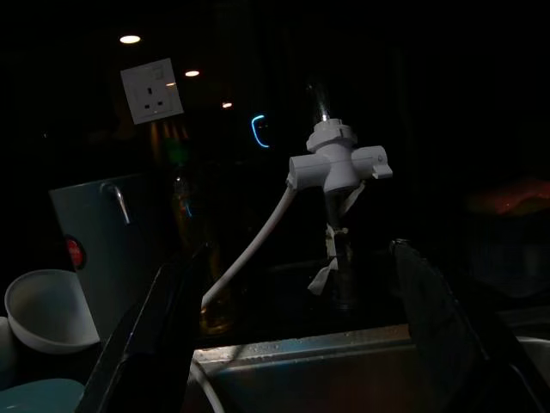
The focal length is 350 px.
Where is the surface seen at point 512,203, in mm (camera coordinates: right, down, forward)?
(284, 4, 414)

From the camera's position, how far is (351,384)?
0.437 metres

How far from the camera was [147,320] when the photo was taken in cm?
7.0

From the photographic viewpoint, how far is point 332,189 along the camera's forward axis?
0.292m

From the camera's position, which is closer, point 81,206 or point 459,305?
point 459,305

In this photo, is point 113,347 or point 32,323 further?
point 32,323

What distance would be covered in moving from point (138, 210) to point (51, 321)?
23.5cm

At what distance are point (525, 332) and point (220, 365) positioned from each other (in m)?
0.378

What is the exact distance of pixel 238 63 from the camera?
0.517 m

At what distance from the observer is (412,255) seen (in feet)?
0.307

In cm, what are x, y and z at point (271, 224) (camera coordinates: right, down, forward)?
(-0.7, 2.8, 39.0)

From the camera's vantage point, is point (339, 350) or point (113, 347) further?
point (339, 350)

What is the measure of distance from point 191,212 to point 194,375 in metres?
0.211

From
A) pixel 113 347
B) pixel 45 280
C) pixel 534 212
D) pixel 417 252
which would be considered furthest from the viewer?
pixel 45 280

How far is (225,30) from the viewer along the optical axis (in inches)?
20.03

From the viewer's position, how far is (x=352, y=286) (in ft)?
1.543

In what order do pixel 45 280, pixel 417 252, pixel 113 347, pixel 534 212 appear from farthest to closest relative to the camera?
1. pixel 45 280
2. pixel 534 212
3. pixel 417 252
4. pixel 113 347

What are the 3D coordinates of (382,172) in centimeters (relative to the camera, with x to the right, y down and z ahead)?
(8.9, -2.4, 29.2)

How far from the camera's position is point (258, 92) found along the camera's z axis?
20.58 inches

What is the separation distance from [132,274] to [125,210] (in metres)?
0.084

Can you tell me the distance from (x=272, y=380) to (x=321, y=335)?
85mm

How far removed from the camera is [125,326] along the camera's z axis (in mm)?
69

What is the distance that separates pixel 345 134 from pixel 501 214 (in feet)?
0.869
